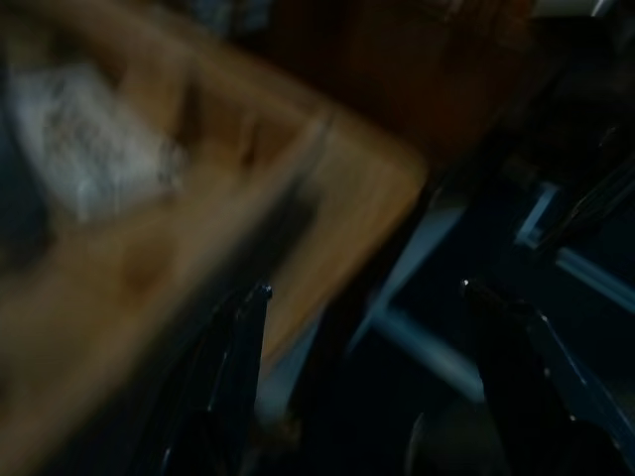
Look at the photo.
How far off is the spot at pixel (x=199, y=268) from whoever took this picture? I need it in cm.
13.8
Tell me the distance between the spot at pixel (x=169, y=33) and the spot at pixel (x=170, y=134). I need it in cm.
5.2
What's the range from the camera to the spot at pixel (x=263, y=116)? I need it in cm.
21.3
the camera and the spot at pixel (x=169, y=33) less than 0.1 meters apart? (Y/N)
N
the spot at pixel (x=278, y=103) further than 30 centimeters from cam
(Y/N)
N
